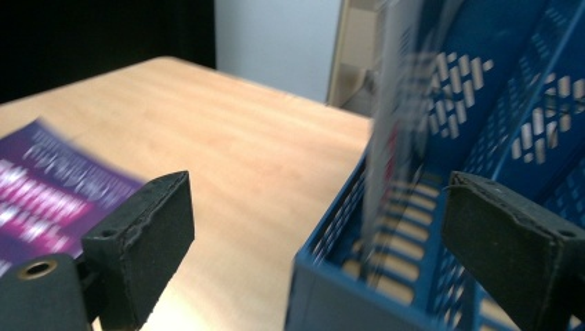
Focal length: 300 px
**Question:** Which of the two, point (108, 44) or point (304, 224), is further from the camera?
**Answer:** point (108, 44)

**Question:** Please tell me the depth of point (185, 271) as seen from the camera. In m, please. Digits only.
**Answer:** 0.236

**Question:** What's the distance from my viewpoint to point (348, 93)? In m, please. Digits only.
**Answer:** 1.884

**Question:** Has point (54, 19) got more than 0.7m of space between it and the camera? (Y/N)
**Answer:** Y.

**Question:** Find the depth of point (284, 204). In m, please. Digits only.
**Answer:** 0.303

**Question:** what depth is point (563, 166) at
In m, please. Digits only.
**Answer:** 0.288

